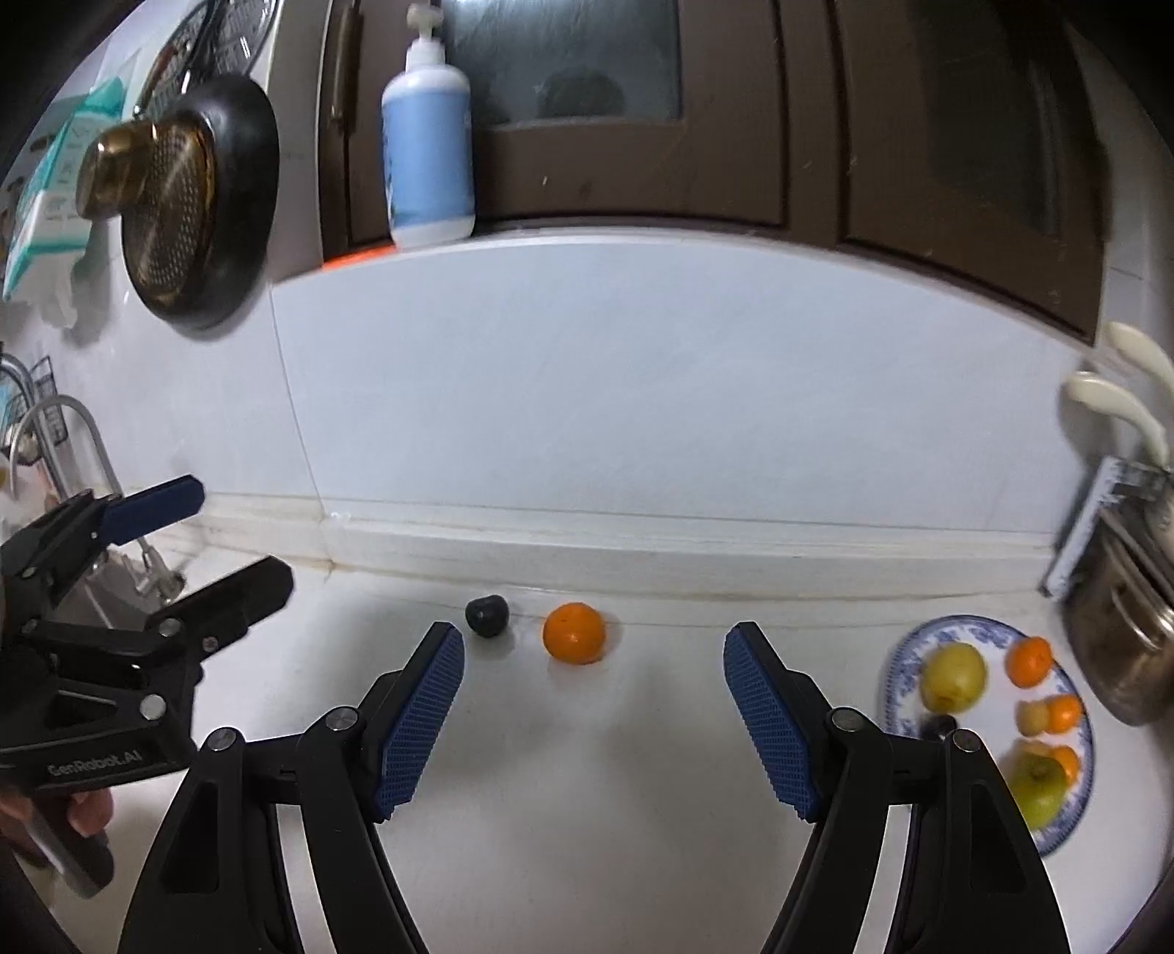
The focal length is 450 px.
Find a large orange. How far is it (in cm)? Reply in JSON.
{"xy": [572, 630], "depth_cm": 26.0}
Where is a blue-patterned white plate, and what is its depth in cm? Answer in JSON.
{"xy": [919, 641], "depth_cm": 25.2}
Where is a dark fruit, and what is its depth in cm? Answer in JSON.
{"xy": [486, 614], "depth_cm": 28.3}
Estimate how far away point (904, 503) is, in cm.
27.9
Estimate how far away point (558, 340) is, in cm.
24.8
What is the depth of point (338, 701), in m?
0.238
